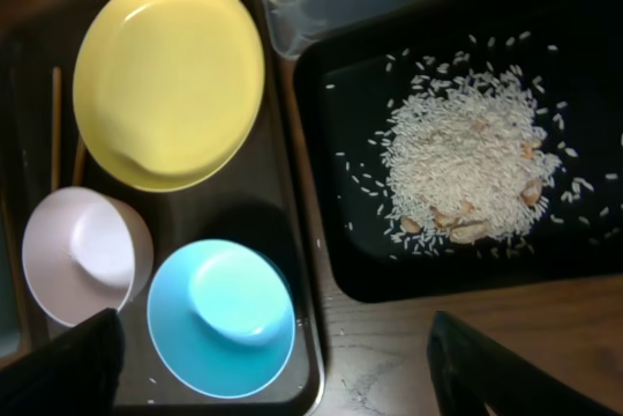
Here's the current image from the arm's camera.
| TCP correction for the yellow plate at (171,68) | left 0.092 m, up 0.044 m |
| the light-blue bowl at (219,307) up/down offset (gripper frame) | down 0.146 m |
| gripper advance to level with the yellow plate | 0.284 m |
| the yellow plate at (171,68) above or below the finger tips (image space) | above |
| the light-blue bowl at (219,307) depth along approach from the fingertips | 0.190 m |
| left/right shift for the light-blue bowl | left 0.046 m |
